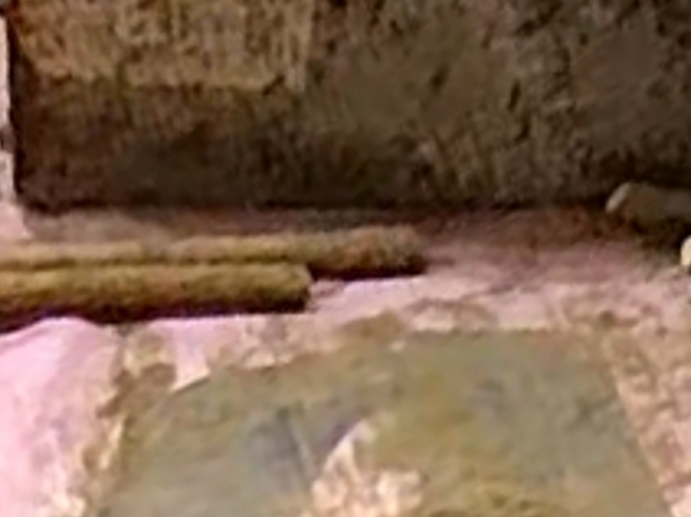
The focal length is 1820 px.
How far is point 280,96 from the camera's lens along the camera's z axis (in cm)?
89.2

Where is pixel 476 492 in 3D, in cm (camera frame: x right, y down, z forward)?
(5.5, 9.8, 76.2)

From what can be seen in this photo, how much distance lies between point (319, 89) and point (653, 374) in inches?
8.40

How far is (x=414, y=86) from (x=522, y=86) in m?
0.055

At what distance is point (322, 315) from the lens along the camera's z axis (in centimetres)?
85.0

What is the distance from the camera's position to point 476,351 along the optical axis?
84.1 cm

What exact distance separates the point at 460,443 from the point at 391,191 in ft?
0.593

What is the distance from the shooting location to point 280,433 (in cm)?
78.1

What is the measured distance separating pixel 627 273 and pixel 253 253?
0.609 ft

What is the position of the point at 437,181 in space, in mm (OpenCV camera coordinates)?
(47, -39, 924)

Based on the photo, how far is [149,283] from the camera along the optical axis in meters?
0.848

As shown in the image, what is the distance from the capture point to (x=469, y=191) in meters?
0.929

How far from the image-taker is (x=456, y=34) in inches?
34.32

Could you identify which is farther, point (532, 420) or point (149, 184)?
point (149, 184)

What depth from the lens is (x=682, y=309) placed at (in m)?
0.870

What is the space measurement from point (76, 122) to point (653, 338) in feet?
0.977

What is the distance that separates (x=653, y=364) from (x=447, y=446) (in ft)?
0.393

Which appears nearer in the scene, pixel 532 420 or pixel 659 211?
pixel 532 420

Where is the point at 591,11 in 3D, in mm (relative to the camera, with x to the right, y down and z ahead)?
(119, -119, 872)

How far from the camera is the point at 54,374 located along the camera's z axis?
2.629 ft
